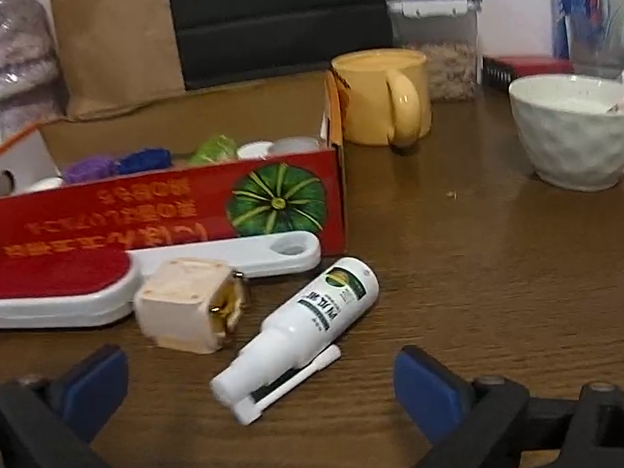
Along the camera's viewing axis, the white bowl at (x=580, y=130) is 29.5 centimetres out.
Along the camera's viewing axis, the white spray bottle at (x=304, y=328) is 22.2 centimetres out.
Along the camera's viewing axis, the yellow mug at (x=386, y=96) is 44.5 centimetres out.
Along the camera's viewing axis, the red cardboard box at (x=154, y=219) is 30.9 centimetres out.
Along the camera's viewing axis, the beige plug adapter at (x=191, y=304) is 24.0 centimetres out.
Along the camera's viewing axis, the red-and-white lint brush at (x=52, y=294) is 27.9 centimetres out.
